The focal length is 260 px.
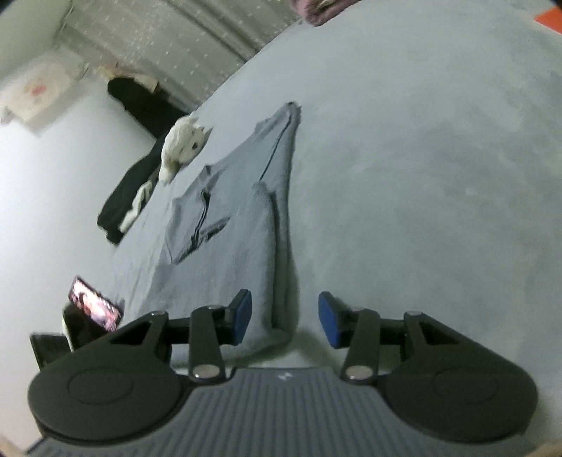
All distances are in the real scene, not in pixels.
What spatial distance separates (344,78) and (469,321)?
13.40 inches

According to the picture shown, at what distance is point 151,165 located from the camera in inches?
41.58

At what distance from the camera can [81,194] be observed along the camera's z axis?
5.234 ft

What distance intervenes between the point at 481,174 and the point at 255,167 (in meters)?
0.270

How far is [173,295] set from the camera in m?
0.303

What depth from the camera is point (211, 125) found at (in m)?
0.822

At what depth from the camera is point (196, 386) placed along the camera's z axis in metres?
0.052

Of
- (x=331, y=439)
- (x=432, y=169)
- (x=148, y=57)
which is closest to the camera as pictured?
(x=331, y=439)

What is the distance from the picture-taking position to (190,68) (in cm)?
195.8

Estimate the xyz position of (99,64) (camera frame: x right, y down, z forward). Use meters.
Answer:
(-1.898, -1.733, 1.734)

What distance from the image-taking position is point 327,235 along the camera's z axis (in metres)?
0.191

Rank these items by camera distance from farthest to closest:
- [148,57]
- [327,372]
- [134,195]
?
1. [148,57]
2. [134,195]
3. [327,372]

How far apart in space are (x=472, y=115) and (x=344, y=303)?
0.549 ft

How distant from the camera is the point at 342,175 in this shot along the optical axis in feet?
0.701

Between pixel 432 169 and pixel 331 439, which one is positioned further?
pixel 432 169

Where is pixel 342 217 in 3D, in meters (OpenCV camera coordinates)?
(0.044, -0.011, 0.189)

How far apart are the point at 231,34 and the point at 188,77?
591 mm

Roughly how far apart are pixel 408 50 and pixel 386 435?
36.4cm

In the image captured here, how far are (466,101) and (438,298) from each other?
0.525ft

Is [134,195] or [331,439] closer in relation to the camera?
[331,439]

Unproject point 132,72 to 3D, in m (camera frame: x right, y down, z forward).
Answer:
(-1.500, -1.583, 1.881)

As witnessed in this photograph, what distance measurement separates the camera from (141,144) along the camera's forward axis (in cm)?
208.1

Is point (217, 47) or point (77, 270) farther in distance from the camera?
point (217, 47)
